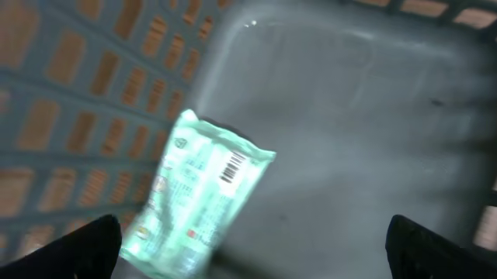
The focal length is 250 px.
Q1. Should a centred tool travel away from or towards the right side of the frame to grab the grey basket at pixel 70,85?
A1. away from

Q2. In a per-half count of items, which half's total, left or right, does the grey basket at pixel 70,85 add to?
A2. left

